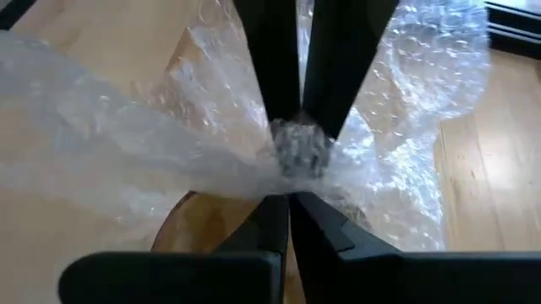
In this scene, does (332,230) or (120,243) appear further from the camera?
(120,243)

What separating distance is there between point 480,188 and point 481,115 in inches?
3.10

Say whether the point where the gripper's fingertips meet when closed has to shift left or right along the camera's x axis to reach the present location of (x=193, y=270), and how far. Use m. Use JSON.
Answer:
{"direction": "left", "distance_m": 0.020}

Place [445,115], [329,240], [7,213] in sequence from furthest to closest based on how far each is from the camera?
[445,115] > [7,213] > [329,240]

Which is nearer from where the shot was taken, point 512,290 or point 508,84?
point 512,290

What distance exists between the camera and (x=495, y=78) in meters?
0.274

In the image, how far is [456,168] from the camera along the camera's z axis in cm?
21.9

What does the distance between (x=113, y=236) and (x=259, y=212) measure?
12.8cm

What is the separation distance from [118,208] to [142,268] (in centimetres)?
15.8

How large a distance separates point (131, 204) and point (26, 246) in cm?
5.7

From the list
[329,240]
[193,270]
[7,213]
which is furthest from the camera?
[7,213]

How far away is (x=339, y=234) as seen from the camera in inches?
2.59

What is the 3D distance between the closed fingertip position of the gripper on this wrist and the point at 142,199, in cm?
11.2

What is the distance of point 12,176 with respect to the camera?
6.65 inches

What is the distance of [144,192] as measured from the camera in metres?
0.175

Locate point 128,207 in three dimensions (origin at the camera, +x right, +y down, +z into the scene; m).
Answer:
(-0.089, 0.034, 0.170)

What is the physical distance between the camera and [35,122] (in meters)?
0.188

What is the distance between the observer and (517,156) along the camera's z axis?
231 mm

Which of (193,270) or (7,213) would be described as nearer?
(193,270)

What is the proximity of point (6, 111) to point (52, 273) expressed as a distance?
12.1 cm

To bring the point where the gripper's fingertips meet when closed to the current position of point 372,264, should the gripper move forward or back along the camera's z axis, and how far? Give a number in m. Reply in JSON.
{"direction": "back", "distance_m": 0.069}

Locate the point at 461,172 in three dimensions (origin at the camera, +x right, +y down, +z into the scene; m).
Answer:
(0.152, 0.016, 0.217)

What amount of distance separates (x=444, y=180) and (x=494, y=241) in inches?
2.08

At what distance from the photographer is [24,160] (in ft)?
0.577

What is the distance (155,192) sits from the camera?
0.572 ft

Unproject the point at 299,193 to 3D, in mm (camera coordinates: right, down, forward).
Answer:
(10, 14, 94)

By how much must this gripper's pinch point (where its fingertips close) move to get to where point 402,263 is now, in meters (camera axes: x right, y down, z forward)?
(0.006, -0.005, -0.075)
